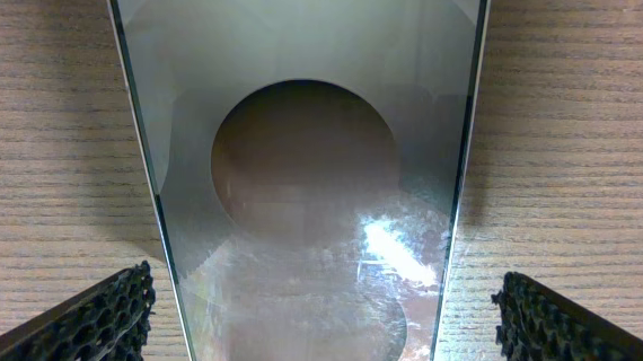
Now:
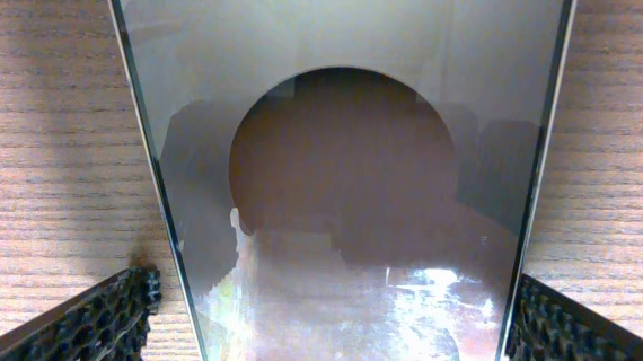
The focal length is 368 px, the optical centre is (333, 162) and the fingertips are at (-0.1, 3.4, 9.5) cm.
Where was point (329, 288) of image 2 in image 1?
[296, 263]
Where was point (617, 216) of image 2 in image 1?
[533, 203]
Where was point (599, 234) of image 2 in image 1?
[519, 218]
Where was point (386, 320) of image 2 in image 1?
[344, 291]
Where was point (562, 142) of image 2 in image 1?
[486, 143]
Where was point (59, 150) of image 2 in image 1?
[59, 144]
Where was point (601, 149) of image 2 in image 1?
[518, 148]
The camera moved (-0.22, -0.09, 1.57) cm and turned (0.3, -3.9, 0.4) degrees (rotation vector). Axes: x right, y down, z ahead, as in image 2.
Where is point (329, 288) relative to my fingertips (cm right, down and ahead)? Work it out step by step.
In image 1: (296, 263)
Lens distortion: small
Without the rotation = (296, 263) rotated by (-0.3, 3.9, -0.4) degrees = (322, 265)
Disparity in y = 265 - 288 = -23 px
Pixels from centre = 265 - 162 = 103 px
Depth = (focal length * move down - pixels from centre * move ahead) / disparity = (368 * (-0.09) - 103 * 1.57) / (-23) = (-33.12 - 161.71) / (-23) = -194.83 / (-23) = 8.5 cm
Right of the camera = (x - centre x) * depth / focal length = (329 - 333) * 8.5 / 368 = -0.1 cm
Down from the camera = (y - centre y) * depth / focal length = (288 - 162) * 8.5 / 368 = 2.9 cm
From the fingertips = (right, down, depth) - fingertips = (-0.1, 2.9, 8.5) - (-0.1, 3.4, 9.5) = (0.0, -0.5, -1.0) cm
Between the fingers? yes
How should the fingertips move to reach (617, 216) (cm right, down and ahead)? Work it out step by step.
In image 1: (533, 203)
Lens distortion: small
Without the rotation = (533, 203) rotated by (-0.3, 3.9, -0.4) degrees = (567, 205)
Disparity in x = 567 - 617 = -50 px
Pixels from centre = 567 - 333 = 234 px
Depth = (focal length * move right - pixels from centre * move ahead) / disparity = (368 * (-0.22) - 234 * 1.57) / (-50) = (-80.96 - 367.38) / (-50) = -448.34 / (-50) = 9.0 cm
Right of the camera = (x - centre x) * depth / focal length = (617 - 333) * 9.0 / 368 = 6.9 cm
Down from the camera = (y - centre y) * depth / focal length = (216 - 162) * 9.0 / 368 = 1.3 cm
From the fingertips = (right, down, depth) - fingertips = (6.9, 1.3, 9.0) - (-0.1, 3.4, 9.5) = (7.0, -2.1, -0.5) cm
Between the fingers? no
